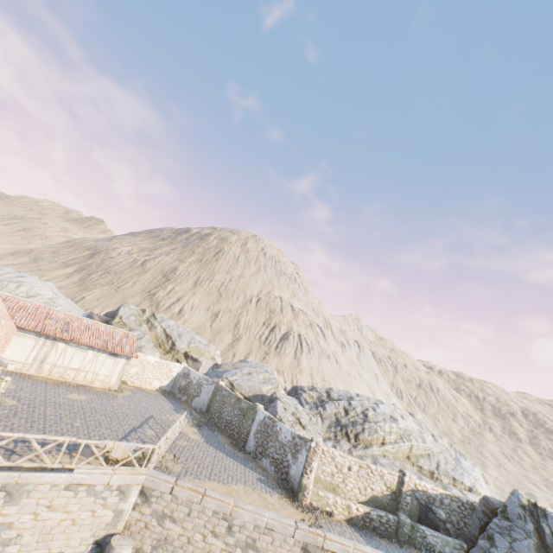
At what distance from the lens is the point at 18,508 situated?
33.0ft

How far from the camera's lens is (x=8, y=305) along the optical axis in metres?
20.0

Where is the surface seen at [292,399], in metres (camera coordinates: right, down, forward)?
(1.56, 12.00, 26.95)

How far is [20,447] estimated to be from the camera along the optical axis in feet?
37.5

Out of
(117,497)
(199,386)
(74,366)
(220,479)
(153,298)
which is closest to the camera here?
(117,497)

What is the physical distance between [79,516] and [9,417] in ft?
19.8

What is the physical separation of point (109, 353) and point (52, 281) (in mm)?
46583

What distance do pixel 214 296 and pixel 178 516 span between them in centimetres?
5468

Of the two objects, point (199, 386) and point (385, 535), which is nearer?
point (385, 535)

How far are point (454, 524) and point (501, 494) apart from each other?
3020 inches

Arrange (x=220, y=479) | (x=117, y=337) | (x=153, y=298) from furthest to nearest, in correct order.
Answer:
(x=153, y=298) > (x=117, y=337) > (x=220, y=479)

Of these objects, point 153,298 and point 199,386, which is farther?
point 153,298

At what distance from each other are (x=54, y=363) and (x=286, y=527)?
1941 cm

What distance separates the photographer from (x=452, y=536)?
16.4 meters

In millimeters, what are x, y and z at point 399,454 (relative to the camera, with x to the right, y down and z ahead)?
(10096, 14630, 22672)

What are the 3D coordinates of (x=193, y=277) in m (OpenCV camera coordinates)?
(-20.63, 0.32, 69.12)

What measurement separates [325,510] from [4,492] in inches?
572

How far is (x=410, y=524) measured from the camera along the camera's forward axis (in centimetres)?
1573

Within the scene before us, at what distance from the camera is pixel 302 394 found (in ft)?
94.0

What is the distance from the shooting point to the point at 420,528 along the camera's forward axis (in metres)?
15.7

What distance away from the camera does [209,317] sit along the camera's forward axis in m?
58.6

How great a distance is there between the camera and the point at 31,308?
2125cm

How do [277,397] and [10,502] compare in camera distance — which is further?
[277,397]
